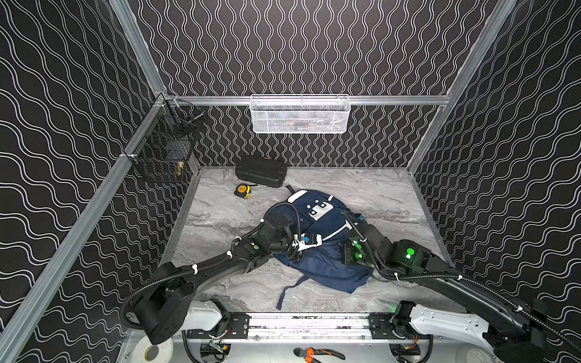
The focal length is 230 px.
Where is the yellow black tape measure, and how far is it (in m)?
(244, 191), 1.089 m
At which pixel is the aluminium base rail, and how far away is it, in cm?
(383, 326), 75.3 cm
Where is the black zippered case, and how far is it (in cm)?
(271, 172), 112.6 cm
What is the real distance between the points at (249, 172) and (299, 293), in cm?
60.0
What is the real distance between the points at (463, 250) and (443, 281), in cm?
55.4
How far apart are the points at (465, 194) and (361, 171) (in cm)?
47.1
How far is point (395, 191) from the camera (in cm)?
114.0
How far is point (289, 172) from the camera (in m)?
1.21
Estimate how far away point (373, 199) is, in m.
1.10
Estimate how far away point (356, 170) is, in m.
1.22
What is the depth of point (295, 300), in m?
0.82
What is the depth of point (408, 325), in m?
0.64
